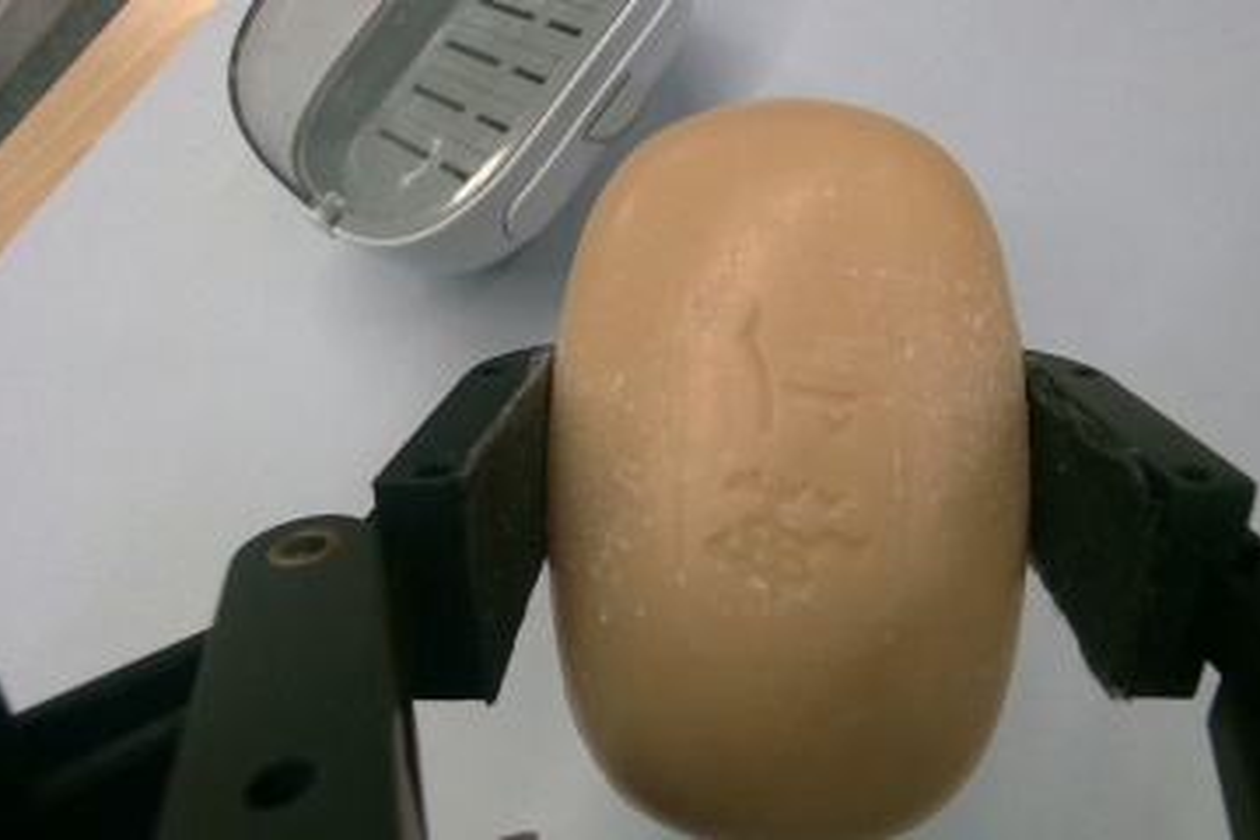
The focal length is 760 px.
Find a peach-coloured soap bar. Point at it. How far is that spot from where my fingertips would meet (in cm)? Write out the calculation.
Where the fingertips would meet: at (765, 387), depth ≈ 10.8 cm
Peach-coloured soap bar: at (789, 491), depth ≈ 8.2 cm
Forward = object depth − fingertip depth = 8.2 − 10.8 = -2.6 cm
Right of the fingertips ≈ 0.1 cm
Down from the fingertips ≈ 1.2 cm
Straight-line distance = √(forward² + right² + down²) = √((-2.6)² + 0.1² + 1.2²) = 2.9 cm
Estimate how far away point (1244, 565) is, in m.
0.07
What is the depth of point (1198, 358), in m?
0.20
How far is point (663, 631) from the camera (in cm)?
8.3
